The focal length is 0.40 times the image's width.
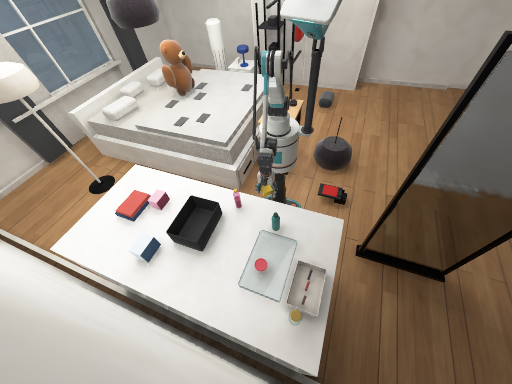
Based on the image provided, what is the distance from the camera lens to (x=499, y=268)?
211.5cm

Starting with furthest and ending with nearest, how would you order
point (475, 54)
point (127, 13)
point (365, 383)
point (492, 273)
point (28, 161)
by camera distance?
point (475, 54), point (28, 161), point (127, 13), point (492, 273), point (365, 383)

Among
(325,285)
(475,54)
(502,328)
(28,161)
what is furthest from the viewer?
(475,54)

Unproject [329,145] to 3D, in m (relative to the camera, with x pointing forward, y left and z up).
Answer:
(2.963, -0.992, 0.628)

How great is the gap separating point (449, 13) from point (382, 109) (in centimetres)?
164.5

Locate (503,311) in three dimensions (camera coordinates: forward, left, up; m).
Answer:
(1.896, -2.138, -1.033)

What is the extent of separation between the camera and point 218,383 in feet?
1.391

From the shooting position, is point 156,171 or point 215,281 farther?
point 156,171

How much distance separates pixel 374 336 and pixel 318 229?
124.3 cm

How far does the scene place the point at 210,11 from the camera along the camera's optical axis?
15.485ft

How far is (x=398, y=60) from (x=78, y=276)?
602.1 cm

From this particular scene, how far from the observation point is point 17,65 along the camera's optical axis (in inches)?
80.85

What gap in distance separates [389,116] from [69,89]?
17.483ft

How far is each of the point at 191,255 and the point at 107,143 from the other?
2.964 meters

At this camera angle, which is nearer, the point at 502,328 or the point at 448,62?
the point at 502,328

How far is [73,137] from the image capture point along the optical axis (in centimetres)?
383.5

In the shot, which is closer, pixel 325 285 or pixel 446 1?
pixel 325 285

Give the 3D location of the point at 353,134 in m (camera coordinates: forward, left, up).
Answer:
(3.534, -1.570, 0.926)

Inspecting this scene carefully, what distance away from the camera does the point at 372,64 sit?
4360 millimetres

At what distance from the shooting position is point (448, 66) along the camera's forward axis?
3.961 metres

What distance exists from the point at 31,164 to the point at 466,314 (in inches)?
229.86

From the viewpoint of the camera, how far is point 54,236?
2739 millimetres

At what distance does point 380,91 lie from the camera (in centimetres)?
428.7
